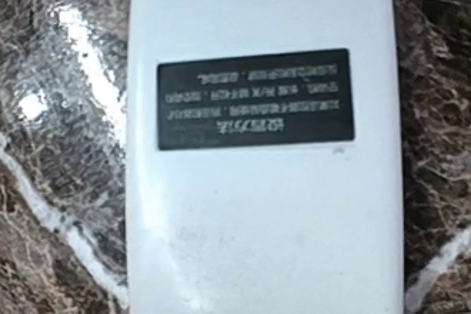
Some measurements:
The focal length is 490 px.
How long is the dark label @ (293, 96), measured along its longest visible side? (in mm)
36 millimetres
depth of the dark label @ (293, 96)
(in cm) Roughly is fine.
9 centimetres
